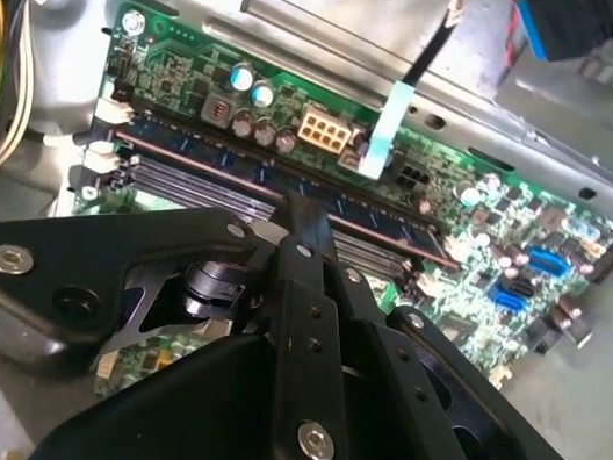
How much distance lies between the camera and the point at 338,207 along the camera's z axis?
177 millimetres

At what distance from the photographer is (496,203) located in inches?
8.24

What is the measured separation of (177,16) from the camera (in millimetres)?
168

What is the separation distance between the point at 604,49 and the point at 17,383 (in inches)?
6.36

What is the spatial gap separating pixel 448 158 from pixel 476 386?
118 millimetres

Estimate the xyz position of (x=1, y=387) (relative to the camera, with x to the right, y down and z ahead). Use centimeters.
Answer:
(-4.2, 2.2, 6.0)

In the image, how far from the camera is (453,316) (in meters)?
0.240

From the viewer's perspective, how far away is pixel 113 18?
17.0cm

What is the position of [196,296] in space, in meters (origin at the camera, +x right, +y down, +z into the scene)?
(-0.026, 0.016, 0.106)

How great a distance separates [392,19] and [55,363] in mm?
172

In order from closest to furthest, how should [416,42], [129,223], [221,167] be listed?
[129,223] → [221,167] → [416,42]

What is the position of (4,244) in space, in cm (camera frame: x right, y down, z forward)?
(-4.8, 0.2, 6.9)

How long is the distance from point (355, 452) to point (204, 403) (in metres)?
0.025

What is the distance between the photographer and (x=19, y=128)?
176mm

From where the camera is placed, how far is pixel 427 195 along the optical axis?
20.4 cm

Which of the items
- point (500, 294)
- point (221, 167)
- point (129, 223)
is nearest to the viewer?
point (129, 223)

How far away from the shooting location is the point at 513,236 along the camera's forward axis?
0.218 metres

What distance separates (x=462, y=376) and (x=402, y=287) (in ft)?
0.366

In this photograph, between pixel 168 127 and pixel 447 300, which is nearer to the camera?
pixel 168 127

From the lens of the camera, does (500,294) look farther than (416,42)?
Yes

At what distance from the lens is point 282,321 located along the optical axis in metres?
0.085

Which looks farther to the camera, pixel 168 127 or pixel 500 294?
pixel 500 294
